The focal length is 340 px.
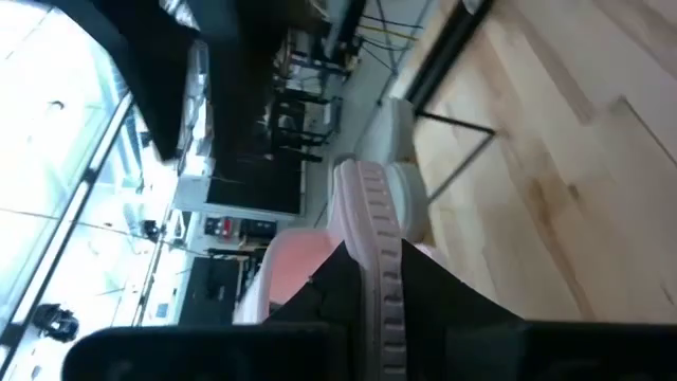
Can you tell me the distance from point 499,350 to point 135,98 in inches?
6.30

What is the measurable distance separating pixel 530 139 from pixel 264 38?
384 millimetres

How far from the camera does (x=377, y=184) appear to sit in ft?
0.360

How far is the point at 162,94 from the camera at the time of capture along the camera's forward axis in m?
0.151

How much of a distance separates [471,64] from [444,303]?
580 mm

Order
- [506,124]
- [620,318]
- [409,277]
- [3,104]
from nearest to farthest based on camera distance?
[409,277]
[620,318]
[506,124]
[3,104]

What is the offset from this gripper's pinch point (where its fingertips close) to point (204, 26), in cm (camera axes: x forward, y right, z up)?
(1.2, -5.9, 7.8)

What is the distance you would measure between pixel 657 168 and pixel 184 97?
36.1cm

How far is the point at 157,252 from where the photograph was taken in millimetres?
3958

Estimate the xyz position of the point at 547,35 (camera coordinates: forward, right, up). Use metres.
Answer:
(0.414, 0.251, 0.193)

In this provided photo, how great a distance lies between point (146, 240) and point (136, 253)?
0.177 metres

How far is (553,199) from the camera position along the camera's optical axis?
376 millimetres

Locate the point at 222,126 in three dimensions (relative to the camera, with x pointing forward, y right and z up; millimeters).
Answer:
(137, -48, 27)

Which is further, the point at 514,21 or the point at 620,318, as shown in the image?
the point at 514,21

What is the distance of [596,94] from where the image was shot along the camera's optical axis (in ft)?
1.127

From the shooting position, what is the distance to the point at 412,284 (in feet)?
0.254

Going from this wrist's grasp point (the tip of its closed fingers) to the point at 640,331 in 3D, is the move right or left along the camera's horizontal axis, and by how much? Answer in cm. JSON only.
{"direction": "right", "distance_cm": 2.1}

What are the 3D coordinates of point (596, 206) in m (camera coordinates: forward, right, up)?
(0.328, 0.246, -0.013)

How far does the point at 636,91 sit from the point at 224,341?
40.5 cm

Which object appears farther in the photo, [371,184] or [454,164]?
[454,164]

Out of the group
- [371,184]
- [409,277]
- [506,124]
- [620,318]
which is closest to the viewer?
[409,277]

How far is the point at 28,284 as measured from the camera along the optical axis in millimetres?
2886

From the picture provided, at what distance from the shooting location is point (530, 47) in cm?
43.8

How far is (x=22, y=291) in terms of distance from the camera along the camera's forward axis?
286.0 cm

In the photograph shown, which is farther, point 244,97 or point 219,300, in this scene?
point 219,300

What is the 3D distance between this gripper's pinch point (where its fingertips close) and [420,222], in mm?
218

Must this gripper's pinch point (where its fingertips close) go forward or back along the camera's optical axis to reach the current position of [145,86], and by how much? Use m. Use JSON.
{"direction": "forward", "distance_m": 0.034}
